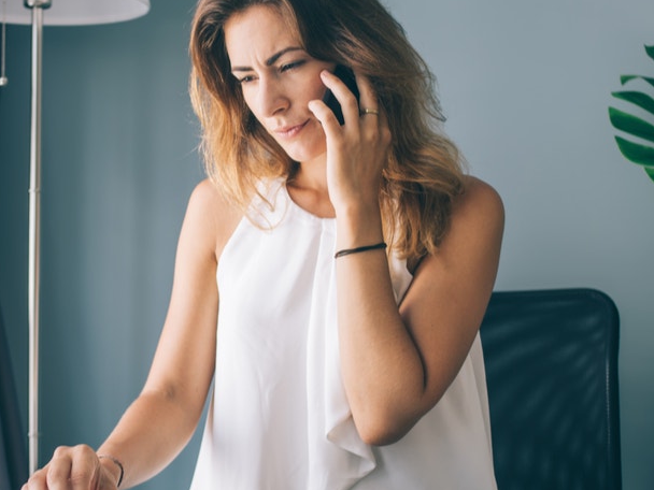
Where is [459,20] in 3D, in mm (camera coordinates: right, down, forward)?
(251, -427, 2138)

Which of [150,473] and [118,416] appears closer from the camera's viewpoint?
[150,473]

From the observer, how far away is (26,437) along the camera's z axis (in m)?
2.22

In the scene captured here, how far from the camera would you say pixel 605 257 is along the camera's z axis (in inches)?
82.4

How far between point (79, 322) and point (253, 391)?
1.03 m

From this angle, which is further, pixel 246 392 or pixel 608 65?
pixel 608 65

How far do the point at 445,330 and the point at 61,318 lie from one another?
46.6 inches

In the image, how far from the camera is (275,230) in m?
1.40

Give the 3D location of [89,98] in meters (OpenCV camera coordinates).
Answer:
(-0.49, -0.30, 2.25)

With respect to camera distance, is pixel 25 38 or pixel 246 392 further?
pixel 25 38

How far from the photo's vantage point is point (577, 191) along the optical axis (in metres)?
2.10

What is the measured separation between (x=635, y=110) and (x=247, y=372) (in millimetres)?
1105

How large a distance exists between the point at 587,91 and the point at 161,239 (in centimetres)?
87

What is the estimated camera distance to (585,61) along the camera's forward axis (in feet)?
6.90

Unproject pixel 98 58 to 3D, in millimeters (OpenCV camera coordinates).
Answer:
(-470, -385, 2244)

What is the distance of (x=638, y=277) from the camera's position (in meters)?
2.08

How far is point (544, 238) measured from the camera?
2105 millimetres

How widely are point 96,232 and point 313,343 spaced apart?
3.42ft

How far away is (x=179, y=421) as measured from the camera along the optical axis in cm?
135

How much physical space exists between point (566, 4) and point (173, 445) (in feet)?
4.02

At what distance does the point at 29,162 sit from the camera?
2.26 meters
